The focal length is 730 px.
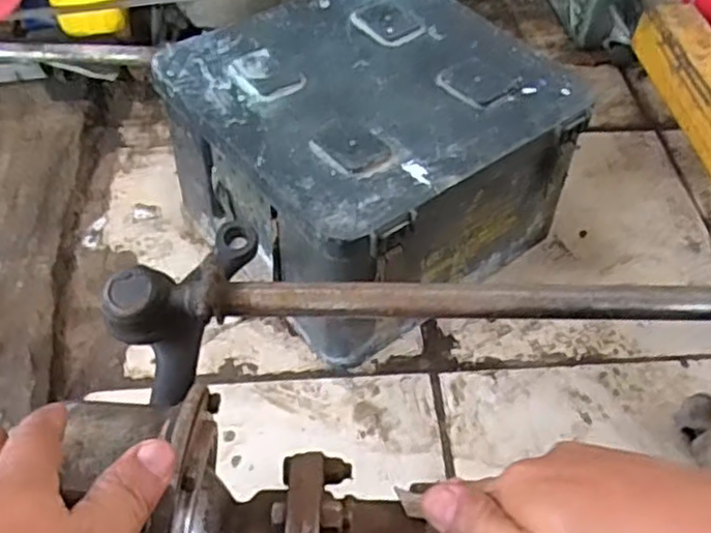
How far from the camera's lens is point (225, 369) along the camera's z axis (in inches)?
31.61

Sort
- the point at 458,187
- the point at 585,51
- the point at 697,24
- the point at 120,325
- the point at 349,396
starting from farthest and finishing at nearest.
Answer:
the point at 585,51
the point at 697,24
the point at 349,396
the point at 458,187
the point at 120,325

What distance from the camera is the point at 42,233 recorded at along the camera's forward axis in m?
0.88

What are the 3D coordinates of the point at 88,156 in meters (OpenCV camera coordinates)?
(-0.359, -0.147, 0.975)

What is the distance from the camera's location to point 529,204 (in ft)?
2.74

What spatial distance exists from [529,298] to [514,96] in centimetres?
39.1

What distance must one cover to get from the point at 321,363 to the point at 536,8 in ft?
2.54

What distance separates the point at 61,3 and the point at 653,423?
874mm

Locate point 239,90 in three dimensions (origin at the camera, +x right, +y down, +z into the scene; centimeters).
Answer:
(-12.3, -18.6, 76.6)

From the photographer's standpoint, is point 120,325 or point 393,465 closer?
point 120,325

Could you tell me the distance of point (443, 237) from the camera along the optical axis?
75.4 cm

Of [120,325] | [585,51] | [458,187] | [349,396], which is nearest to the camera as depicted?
[120,325]

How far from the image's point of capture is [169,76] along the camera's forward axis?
0.77 m

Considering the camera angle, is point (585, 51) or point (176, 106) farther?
point (585, 51)

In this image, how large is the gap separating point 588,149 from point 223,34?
541 millimetres

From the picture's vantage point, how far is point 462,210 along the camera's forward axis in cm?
74.2

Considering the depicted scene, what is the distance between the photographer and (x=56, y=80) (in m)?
1.03

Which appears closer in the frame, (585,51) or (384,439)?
(384,439)

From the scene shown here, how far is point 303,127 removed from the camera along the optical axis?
0.74 m

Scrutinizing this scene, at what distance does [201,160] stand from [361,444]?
1.177 feet

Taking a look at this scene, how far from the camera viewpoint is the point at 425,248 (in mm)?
741

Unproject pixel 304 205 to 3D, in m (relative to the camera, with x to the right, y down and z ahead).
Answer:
(-0.047, -0.056, 0.666)

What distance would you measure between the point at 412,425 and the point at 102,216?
1.554 feet
